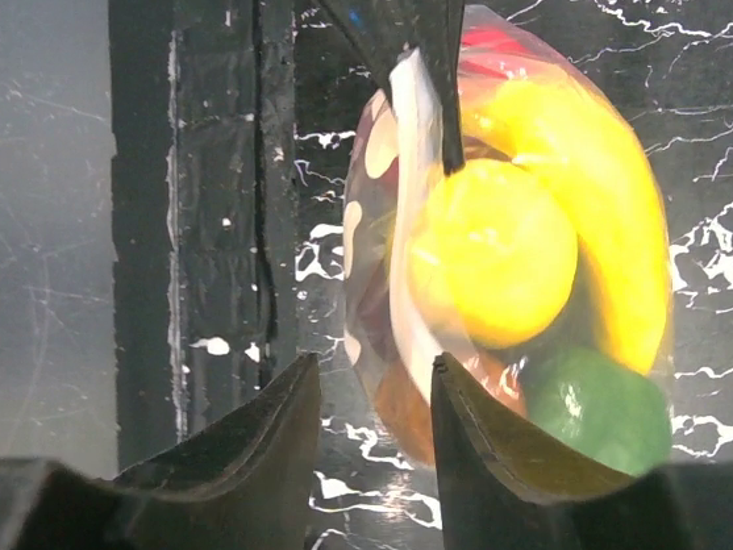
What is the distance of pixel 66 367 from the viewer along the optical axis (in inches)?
17.74

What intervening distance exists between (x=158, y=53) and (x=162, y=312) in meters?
0.195

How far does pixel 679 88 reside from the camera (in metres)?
0.342

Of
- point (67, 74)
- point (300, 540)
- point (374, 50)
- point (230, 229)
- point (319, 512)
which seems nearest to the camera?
point (300, 540)

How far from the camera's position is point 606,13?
1.164 feet

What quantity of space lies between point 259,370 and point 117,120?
0.222m

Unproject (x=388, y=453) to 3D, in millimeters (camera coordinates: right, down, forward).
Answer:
(15, 121, 383)

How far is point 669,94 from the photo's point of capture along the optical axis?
344 millimetres

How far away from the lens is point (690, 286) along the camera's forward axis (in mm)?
337

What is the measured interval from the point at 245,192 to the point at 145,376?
15.8 cm

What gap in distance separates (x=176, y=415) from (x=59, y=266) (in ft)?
0.503

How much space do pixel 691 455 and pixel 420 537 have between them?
0.585 feet

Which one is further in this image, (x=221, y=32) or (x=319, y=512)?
(x=221, y=32)

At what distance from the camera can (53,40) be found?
1.516 feet

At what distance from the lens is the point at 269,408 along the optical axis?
0.339 feet

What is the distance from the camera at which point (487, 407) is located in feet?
0.334

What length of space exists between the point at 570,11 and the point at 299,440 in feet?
1.145

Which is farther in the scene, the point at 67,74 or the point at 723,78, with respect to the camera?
the point at 67,74

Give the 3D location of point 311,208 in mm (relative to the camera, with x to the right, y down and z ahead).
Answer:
(-38, -46, 403)

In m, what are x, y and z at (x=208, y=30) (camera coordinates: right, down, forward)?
(-0.117, -0.181, 0.429)

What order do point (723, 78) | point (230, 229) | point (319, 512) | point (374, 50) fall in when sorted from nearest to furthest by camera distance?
1. point (374, 50)
2. point (723, 78)
3. point (319, 512)
4. point (230, 229)

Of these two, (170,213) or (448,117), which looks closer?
(448,117)

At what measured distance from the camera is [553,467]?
0.074 m
